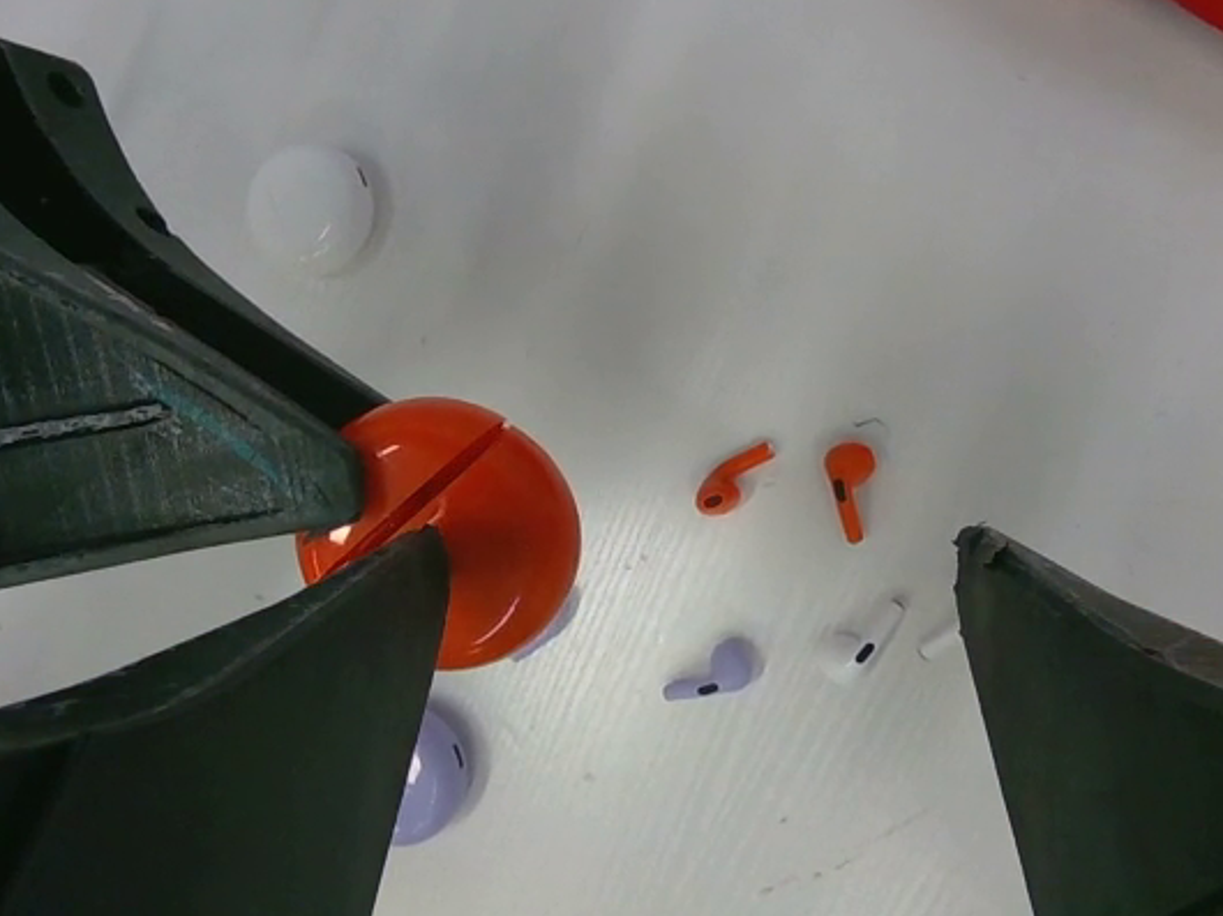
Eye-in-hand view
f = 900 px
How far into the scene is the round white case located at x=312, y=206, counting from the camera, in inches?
13.0 inches or so.
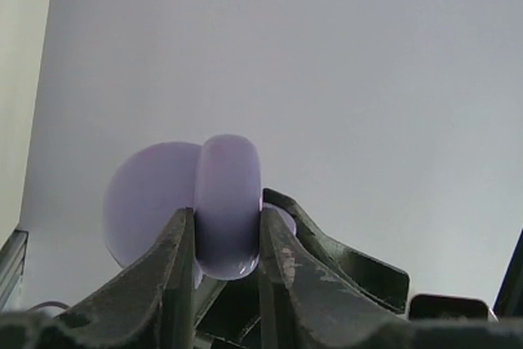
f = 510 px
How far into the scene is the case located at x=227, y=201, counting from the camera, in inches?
5.5 inches or so.
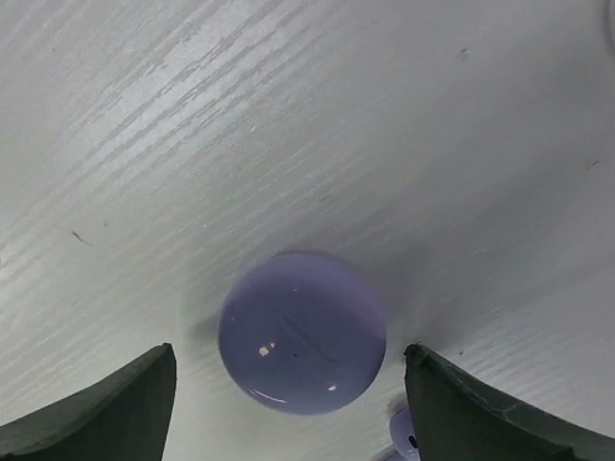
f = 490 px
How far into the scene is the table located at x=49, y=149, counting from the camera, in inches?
5.5 inches or so.
